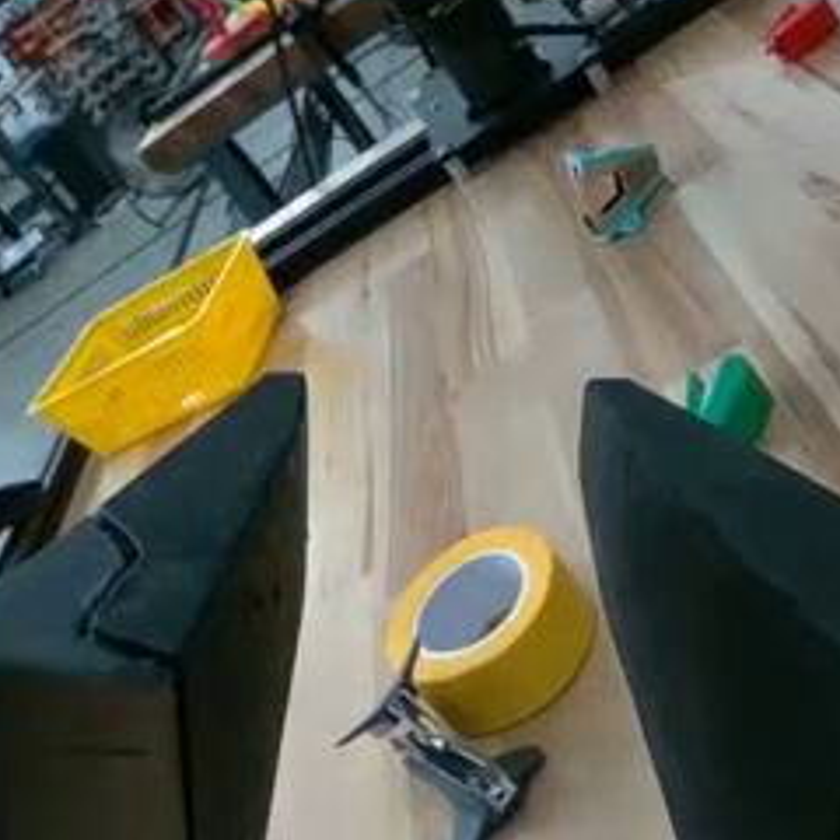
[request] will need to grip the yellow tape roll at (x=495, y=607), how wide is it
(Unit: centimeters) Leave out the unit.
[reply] 5.6
